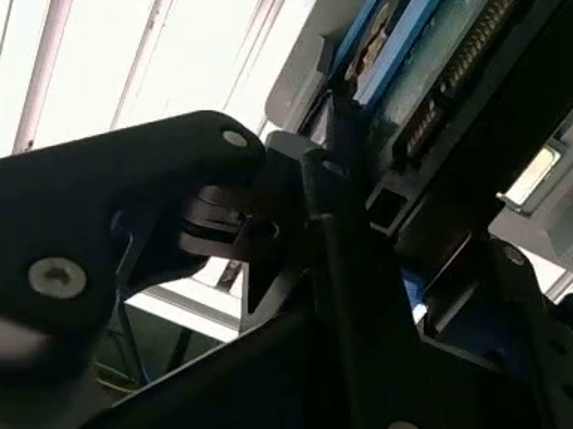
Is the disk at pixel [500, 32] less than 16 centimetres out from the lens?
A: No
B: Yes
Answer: B
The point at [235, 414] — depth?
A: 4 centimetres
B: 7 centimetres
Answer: B
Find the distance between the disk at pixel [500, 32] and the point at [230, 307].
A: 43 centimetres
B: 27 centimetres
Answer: B
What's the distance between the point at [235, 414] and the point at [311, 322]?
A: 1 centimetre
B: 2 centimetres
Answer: B
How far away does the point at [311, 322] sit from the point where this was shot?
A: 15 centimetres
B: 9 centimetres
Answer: B
